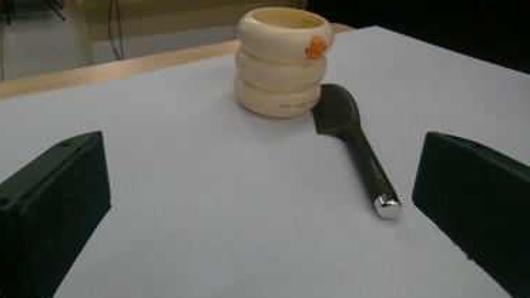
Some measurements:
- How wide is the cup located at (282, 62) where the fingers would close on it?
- 96 mm
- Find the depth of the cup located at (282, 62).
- 303 mm
